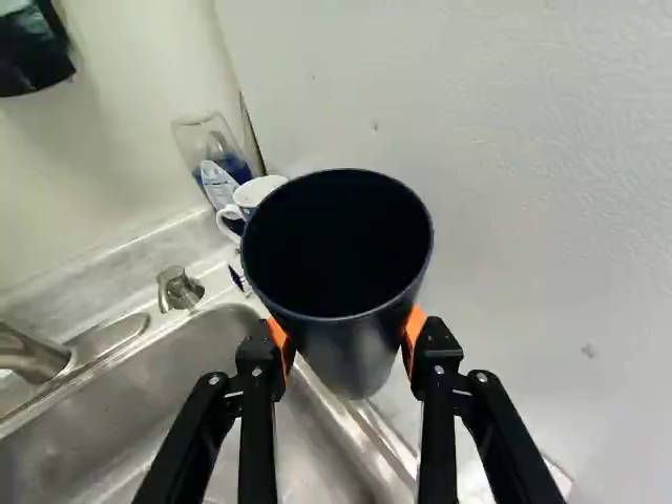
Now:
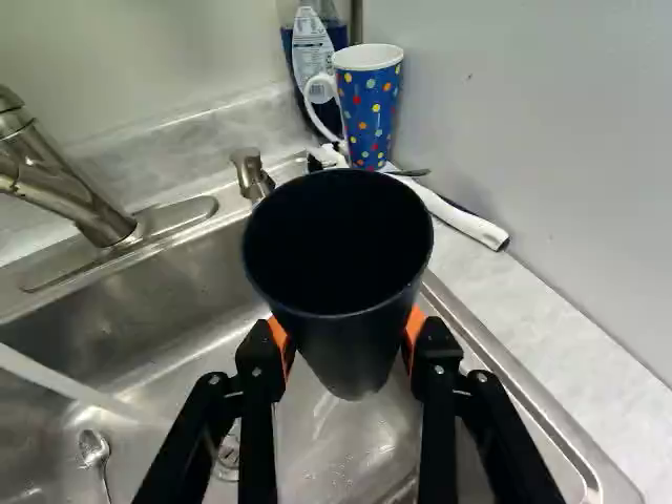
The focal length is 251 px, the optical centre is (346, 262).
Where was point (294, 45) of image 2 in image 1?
[205, 184]
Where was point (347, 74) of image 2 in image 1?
[245, 208]
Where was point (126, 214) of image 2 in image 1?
[61, 347]
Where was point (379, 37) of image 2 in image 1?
[273, 169]
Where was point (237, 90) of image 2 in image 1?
[163, 217]
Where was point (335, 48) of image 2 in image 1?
[239, 183]
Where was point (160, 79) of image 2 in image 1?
[88, 223]
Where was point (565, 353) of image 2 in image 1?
hidden
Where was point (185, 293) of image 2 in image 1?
[124, 409]
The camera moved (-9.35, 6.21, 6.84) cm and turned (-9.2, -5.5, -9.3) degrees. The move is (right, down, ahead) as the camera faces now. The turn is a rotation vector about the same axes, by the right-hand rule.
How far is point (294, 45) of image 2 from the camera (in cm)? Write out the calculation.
Match in image 1: (205, 184)
Lens distortion: small
Without the rotation = (205, 184) rotated by (9.2, 5.5, 9.3) degrees = (244, 121)
Disparity in y = 121 - 45 = 76 px
Pixels from centre = 121 - 262 = -141 px
Depth = (focal length × move down - pixels from centre × move ahead) / disparity = (251 × 6.21 - (-141) × 6.84) / 76 = (1558.71 - (-964.44)) / 76 = 2523.15 / 76 = 33.2 cm
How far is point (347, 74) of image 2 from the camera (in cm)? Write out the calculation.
Match in image 1: (245, 208)
Lens distortion: small
Without the rotation = (245, 208) rotated by (9.2, 5.5, 9.3) degrees = (281, 152)
Disparity in y = 152 - 74 = 78 px
Pixels from centre = 152 - 262 = -110 px
Depth = (focal length × move down - pixels from centre × move ahead) / disparity = (251 × 6.21 - (-110) × 6.84) / 78 = (1558.71 - (-752.4)) / 78 = 2311.11 / 78 = 29.6 cm
